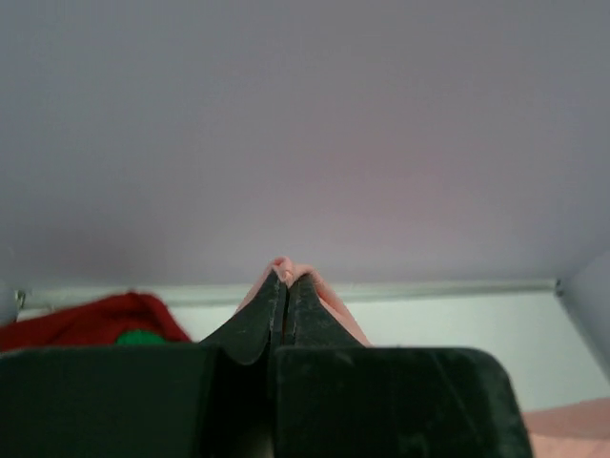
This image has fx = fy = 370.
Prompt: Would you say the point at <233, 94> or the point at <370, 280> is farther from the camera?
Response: point at <370, 280>

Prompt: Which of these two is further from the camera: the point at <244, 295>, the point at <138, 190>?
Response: point at <244, 295>

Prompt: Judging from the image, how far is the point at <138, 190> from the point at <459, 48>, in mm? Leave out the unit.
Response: 429

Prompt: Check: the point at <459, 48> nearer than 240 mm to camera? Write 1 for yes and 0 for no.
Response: 0

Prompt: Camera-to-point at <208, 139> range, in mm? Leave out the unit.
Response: 452

